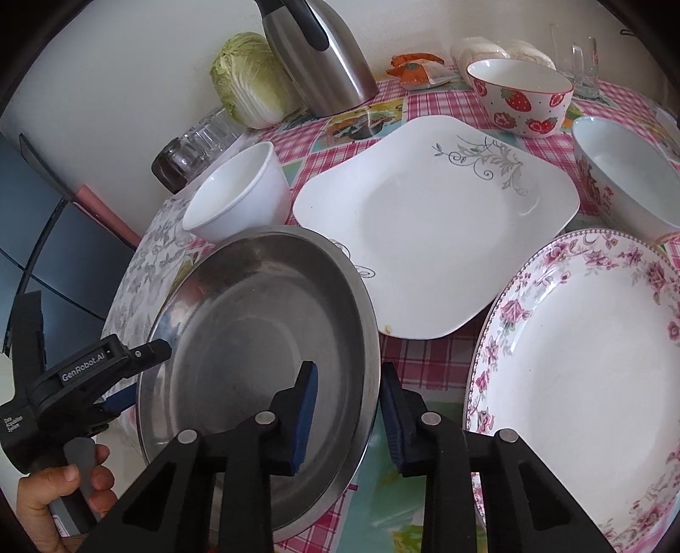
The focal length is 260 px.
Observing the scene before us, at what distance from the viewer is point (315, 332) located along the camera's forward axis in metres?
0.170

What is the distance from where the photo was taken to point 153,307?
299mm

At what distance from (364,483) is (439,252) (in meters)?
0.144

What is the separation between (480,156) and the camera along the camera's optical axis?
165 mm

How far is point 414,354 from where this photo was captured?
140 millimetres

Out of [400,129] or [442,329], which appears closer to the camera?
[442,329]

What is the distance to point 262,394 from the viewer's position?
0.166 meters

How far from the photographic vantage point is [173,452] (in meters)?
0.054

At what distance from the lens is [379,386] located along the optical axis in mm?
107

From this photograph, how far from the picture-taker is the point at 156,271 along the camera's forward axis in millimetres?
348

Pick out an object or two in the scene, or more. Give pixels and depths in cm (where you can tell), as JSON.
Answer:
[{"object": "strawberry bowl", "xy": [518, 93]}, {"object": "floral-rimmed round plate", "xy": [595, 365]}, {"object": "square white plate", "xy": [433, 238], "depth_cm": 16.3}]

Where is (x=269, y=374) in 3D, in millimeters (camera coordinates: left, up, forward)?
(52, -52, 171)

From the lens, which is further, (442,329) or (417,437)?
(442,329)

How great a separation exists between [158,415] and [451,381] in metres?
0.243

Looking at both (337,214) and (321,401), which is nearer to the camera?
(321,401)

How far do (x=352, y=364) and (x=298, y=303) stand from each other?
2.53 inches

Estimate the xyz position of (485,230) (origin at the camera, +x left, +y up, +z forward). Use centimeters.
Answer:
(-9.1, 4.5, 14.7)

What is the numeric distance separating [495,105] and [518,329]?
0.204 metres
